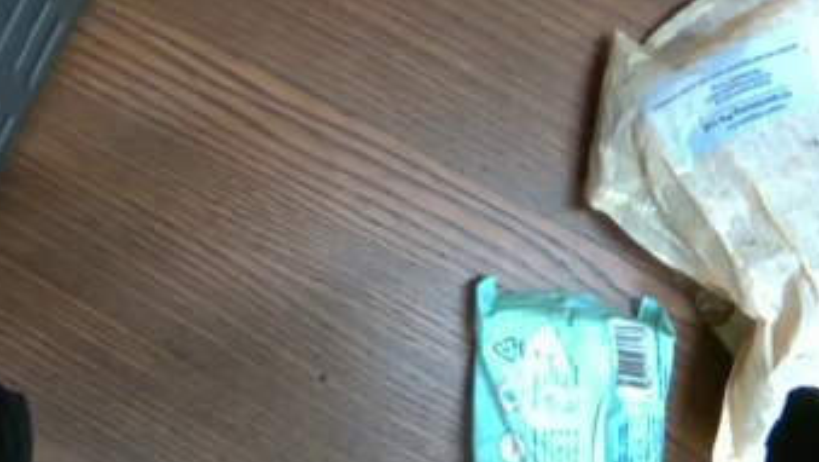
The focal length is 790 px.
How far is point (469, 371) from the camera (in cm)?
31.3
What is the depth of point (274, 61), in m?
0.33
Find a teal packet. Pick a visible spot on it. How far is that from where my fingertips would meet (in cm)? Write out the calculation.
Where the fingertips would meet: pixel (382, 423), depth ≈ 9.5 cm
Teal packet: pixel (571, 376), depth ≈ 29.5 cm
Forward = object depth − fingertip depth = 29.5 − 9.5 = 20.0 cm
Right of the fingertips ≈ 6.9 cm
Down from the fingertips ≈ 5.3 cm
Distance = √(forward² + right² + down²) = √(20.0² + 6.9² + 5.3²) = 21.8 cm
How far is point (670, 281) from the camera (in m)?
0.33
